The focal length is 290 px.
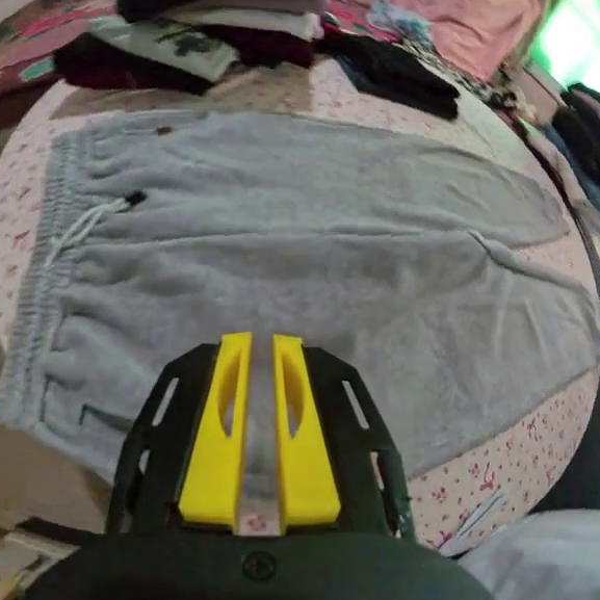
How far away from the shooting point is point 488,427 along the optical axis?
326 mm

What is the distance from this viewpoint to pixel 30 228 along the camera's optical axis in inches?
11.24

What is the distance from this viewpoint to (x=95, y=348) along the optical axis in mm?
226

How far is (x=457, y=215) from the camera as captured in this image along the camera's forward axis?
1.574 feet

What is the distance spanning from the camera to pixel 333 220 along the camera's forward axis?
0.360 metres

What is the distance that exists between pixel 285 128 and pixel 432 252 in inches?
12.22

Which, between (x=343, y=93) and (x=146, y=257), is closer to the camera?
(x=146, y=257)

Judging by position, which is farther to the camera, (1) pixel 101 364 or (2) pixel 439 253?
(2) pixel 439 253

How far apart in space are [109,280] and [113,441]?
16.3 centimetres

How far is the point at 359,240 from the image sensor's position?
36.5 cm

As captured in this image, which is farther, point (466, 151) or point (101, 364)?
point (466, 151)

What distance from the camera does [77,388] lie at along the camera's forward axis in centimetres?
21.6

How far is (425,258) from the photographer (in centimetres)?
40.0

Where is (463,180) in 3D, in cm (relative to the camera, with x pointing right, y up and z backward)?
(34.4, 25.5, -54.7)

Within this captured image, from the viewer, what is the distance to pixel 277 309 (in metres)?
0.302

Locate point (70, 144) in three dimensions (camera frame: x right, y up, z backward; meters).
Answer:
(-0.311, 0.235, -0.302)

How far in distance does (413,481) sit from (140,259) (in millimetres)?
383

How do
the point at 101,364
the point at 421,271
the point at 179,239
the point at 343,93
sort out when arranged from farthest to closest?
1. the point at 343,93
2. the point at 421,271
3. the point at 179,239
4. the point at 101,364

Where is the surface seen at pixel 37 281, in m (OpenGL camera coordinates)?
(-0.281, 0.031, -0.237)

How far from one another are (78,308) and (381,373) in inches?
12.80

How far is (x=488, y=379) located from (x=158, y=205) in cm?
48.2

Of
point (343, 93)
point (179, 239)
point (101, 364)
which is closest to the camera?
point (101, 364)

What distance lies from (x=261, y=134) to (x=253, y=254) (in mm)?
234
